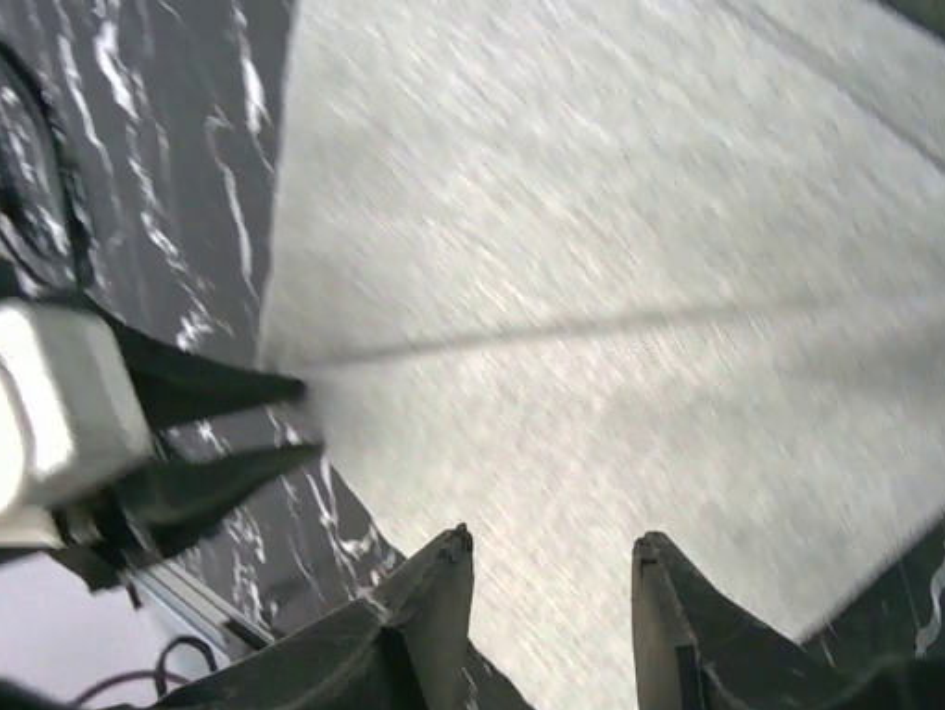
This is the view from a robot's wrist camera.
Do we move right or left to line up with the cloth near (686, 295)? Reply in plain English.
It's right for the cloth.
Along the direction of approach, how far does the cloth lie ahead of the tips? Reply in plain English.
Roughly 8.8 cm.
